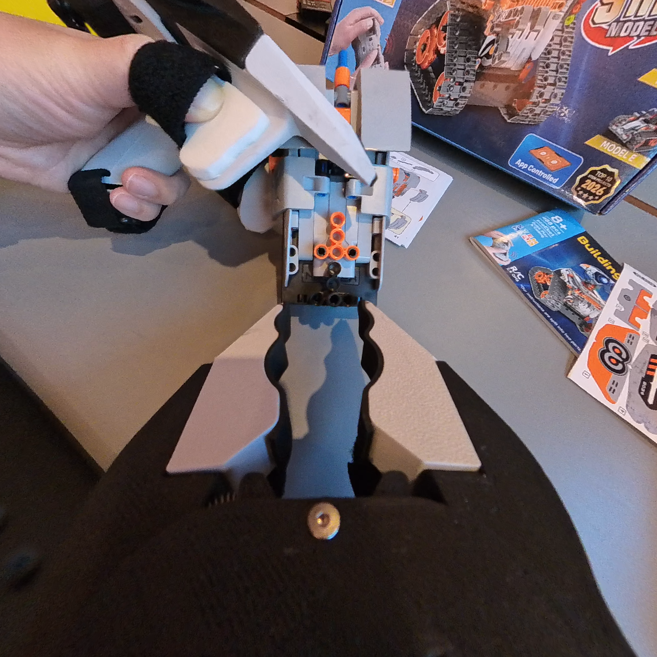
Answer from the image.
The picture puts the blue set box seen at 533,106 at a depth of 0.239 meters.
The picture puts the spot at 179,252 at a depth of 0.196 meters.
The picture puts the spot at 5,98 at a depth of 0.105 meters.
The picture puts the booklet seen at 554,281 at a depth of 0.233 meters.
